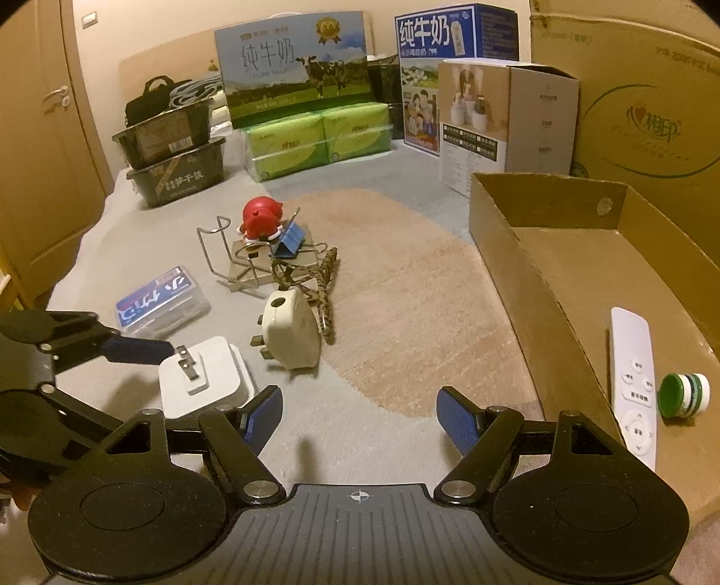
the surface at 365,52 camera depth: 19.5in
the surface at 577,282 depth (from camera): 10.2in
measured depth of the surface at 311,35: 17.4in
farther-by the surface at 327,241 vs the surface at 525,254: 6.2in
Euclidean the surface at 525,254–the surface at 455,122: 10.5in
